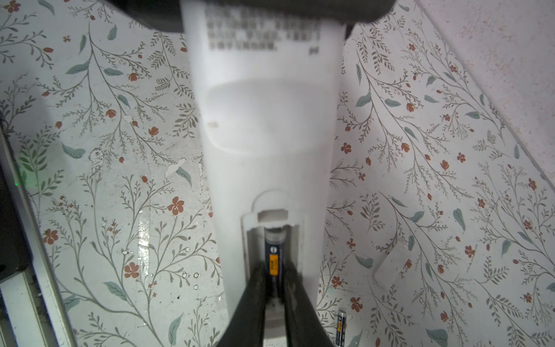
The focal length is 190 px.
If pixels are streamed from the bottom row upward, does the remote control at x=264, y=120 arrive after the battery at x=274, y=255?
Yes
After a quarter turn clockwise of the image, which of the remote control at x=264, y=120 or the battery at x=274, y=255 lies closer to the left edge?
The battery
